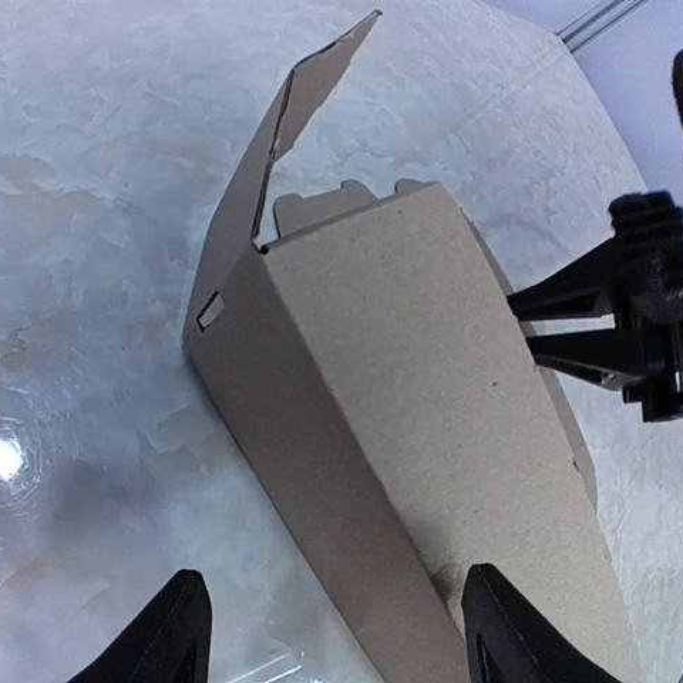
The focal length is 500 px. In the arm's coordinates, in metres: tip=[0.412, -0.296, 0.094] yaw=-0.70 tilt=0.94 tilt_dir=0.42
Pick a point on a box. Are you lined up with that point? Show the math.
Box: pixel (357, 349)
Going straight down, the gripper lands at: (211, 562)
Gap right in the picture ≈ -0.001 m
Gap up in the picture ≈ 0.049 m
Picture right, in the arm's axes = (cos(yaw), sin(yaw)) = (cos(-0.70), sin(-0.70)) = (0.765, -0.644)
Picture up, in the arm's axes = (-sin(yaw), cos(yaw)) = (0.644, 0.765)
Move = gap right × picture right + gap up × picture up = -0.001 × (0.765, -0.644) + 0.049 × (0.644, 0.765) = (0.031, 0.038) m
New position = tip + move = (0.412, -0.296) + (0.031, 0.038) = (0.443, -0.258) m
Length of the move = √(0.031² + 0.038²) = 0.049 m
Lined up (within 0.02 m)? 0.049 ≥ 0.02, so no
